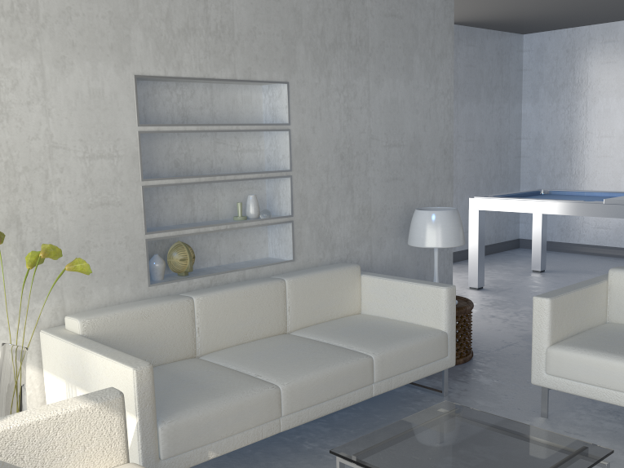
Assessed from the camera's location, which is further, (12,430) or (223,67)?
(223,67)

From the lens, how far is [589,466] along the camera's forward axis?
252 cm

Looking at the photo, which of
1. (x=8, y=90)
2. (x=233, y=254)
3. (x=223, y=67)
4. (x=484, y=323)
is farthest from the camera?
(x=484, y=323)

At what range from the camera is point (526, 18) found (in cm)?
731

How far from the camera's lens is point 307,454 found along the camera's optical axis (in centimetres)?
313

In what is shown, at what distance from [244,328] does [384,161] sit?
1.56 metres

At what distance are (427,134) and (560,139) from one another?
4035mm

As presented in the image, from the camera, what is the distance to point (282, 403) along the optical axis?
2.97 metres

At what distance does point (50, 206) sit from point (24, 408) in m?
0.91

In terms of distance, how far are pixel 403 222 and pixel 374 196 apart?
1.09ft

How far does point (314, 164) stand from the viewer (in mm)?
4137

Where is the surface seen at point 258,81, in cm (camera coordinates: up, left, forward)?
(79, 28, 382)

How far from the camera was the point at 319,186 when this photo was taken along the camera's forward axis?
13.7ft

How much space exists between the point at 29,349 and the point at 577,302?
2.57 m

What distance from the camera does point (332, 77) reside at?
4.18 meters

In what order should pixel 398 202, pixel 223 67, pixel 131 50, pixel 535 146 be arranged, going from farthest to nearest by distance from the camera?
pixel 535 146, pixel 398 202, pixel 223 67, pixel 131 50

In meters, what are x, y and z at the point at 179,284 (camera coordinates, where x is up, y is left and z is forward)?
(-0.25, 0.65, 3.58)

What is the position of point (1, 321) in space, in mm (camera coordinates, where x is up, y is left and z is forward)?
(-364, 1289, 2995)

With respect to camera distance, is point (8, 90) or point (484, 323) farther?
point (484, 323)

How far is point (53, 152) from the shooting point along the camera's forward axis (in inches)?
122

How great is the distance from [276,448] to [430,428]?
2.39 feet

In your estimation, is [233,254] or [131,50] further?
[233,254]

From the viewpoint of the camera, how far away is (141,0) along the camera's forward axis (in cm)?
334
